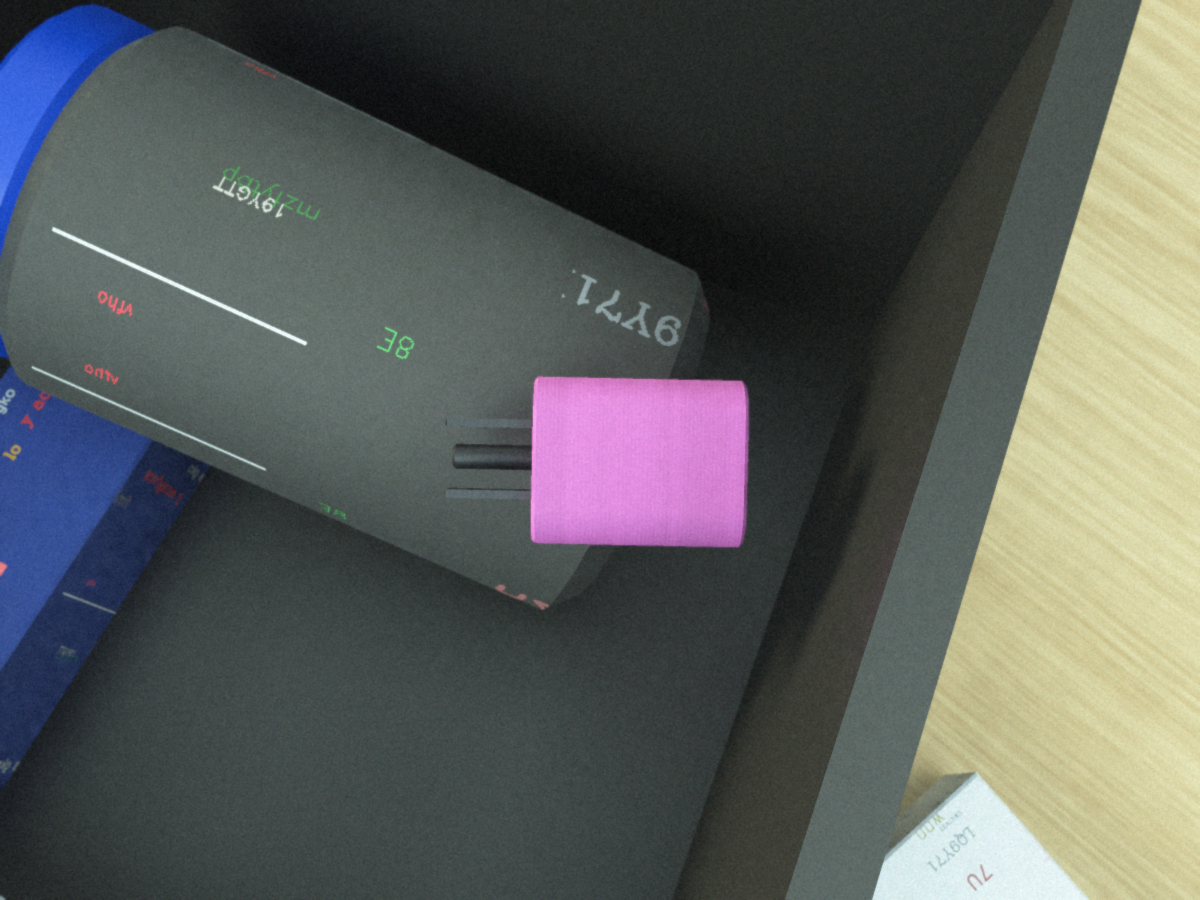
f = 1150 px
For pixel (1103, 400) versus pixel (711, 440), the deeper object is pixel (1103, 400).
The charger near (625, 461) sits 19.6 centimetres from the camera.
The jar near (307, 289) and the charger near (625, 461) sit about 7.5 centimetres from each other.
